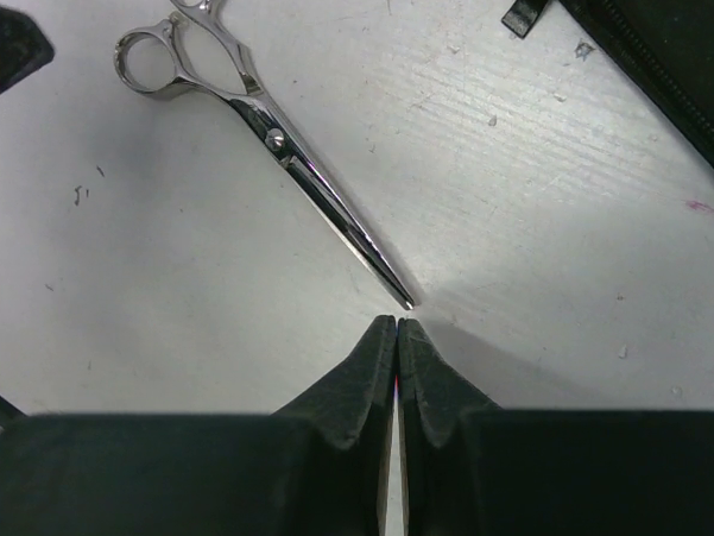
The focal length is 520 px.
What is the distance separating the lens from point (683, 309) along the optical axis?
0.440 ft

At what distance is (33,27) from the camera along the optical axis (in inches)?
6.03

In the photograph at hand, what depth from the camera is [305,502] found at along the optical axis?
0.117 ft

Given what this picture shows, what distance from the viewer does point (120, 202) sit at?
21.5 centimetres

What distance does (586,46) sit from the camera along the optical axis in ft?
0.455

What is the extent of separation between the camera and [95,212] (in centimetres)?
22.2

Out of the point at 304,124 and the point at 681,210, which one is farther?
the point at 304,124

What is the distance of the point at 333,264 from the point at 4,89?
105mm

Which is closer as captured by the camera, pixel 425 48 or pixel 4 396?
pixel 425 48

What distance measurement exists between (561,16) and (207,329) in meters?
0.162

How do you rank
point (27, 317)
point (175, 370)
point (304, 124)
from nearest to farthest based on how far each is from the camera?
1. point (304, 124)
2. point (175, 370)
3. point (27, 317)

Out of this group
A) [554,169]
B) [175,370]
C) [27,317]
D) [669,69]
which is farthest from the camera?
[27,317]

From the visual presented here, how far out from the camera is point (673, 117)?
0.408 feet

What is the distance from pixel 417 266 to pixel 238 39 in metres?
0.103

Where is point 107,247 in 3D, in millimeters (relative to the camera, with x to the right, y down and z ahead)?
(-101, -8, 220)

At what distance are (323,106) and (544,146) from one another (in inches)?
2.91

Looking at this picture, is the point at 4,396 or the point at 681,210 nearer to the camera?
the point at 681,210

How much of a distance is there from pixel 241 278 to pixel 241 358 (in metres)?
0.030

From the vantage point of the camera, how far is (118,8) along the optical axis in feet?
0.679

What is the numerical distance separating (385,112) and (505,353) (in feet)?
0.280

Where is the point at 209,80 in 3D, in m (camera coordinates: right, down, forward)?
(-0.053, -0.068, 0.192)

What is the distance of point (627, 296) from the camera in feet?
0.459

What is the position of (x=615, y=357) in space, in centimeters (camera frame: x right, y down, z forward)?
(7.5, 2.6, 14.3)
